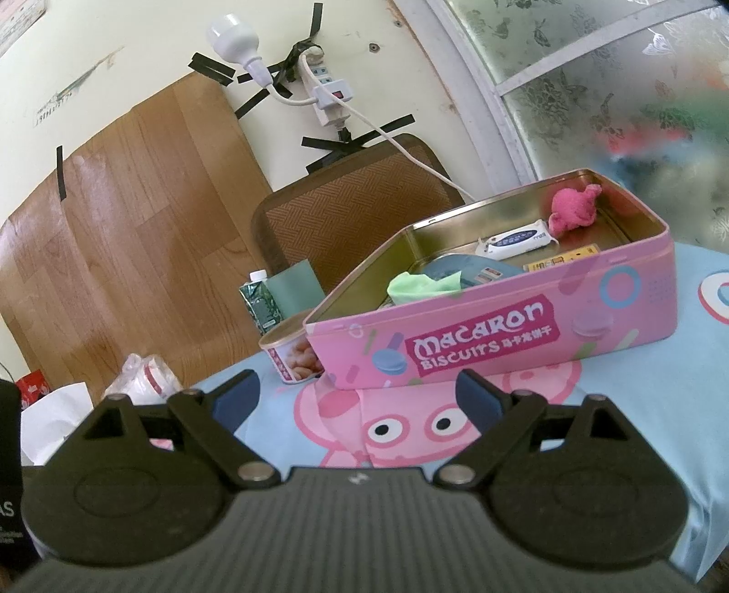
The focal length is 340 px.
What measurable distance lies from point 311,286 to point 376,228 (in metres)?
0.143

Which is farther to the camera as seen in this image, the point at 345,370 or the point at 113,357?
the point at 113,357

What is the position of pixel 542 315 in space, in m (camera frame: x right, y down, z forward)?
(0.107, 0.009, 0.176)

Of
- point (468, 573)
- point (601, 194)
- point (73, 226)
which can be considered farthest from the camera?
point (73, 226)

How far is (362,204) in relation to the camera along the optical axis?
0.535 metres

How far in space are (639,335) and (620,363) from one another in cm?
2.2

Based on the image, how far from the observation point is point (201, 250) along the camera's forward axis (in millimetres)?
528

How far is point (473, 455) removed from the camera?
6.2cm

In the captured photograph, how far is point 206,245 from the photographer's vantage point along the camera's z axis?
529 mm

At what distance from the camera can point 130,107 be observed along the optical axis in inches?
17.56

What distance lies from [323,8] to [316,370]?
64.9 cm

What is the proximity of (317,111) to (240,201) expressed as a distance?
0.195 metres

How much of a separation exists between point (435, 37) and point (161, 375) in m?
0.770

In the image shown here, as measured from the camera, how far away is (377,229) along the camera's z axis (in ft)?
1.793

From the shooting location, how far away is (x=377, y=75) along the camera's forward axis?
530 mm

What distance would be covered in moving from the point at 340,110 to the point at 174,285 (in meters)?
0.402

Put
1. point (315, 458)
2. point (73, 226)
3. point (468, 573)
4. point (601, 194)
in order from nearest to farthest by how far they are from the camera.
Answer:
point (468, 573)
point (315, 458)
point (601, 194)
point (73, 226)

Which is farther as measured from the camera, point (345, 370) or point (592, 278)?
point (345, 370)

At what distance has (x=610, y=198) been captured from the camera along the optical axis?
0.284m

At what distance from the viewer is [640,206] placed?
177mm

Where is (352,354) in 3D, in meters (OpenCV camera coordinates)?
(-0.003, 0.040, 0.254)

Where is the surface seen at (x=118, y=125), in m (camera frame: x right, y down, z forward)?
(-0.421, -0.310, 0.433)
